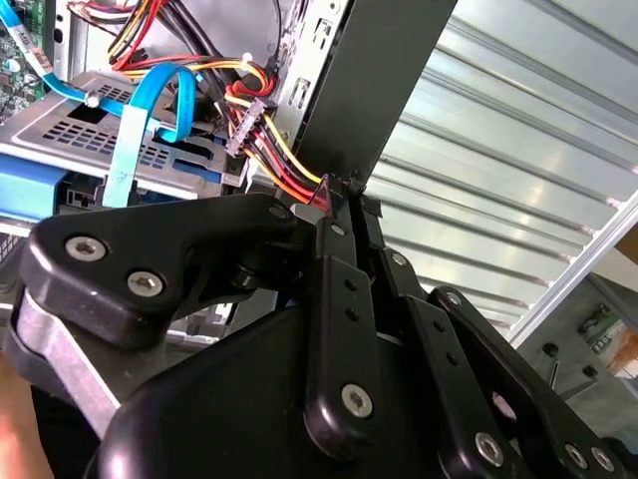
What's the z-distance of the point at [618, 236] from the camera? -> 18.5in
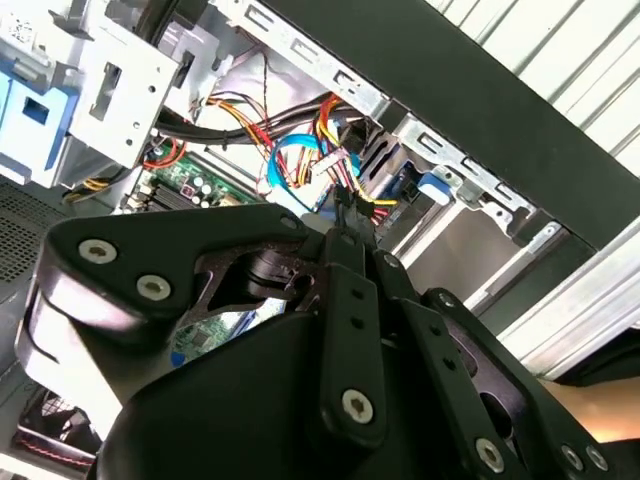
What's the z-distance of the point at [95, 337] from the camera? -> 2.6in
